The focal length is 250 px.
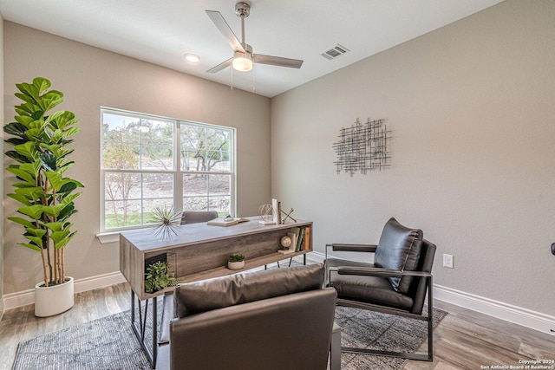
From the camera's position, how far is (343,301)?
197 centimetres

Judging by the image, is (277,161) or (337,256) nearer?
(337,256)

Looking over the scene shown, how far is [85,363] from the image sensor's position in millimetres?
1738

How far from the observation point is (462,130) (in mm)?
2502

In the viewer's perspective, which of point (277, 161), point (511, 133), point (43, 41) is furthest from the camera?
point (277, 161)

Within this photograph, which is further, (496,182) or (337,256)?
(337,256)

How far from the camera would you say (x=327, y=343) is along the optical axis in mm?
1160

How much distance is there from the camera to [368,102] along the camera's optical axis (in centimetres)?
327

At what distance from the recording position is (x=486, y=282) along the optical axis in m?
2.38

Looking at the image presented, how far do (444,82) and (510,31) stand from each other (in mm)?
590

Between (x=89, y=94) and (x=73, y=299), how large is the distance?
7.50 ft

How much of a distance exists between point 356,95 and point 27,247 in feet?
13.3

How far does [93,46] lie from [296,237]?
329 centimetres

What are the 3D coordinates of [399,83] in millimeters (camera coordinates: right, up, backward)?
(1457, 1214, -2975)

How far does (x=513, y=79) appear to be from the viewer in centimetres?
222

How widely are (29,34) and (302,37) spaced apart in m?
2.88

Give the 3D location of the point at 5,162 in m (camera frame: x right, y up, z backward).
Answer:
(-2.74, 0.23, -2.51)

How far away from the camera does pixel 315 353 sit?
114 cm

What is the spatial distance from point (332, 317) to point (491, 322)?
6.79ft

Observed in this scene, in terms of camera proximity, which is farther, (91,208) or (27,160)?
(91,208)

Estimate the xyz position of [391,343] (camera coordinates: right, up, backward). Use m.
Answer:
(0.90, -1.25, -1.96)

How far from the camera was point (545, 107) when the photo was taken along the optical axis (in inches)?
81.4

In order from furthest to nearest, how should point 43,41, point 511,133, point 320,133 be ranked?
point 320,133 → point 43,41 → point 511,133
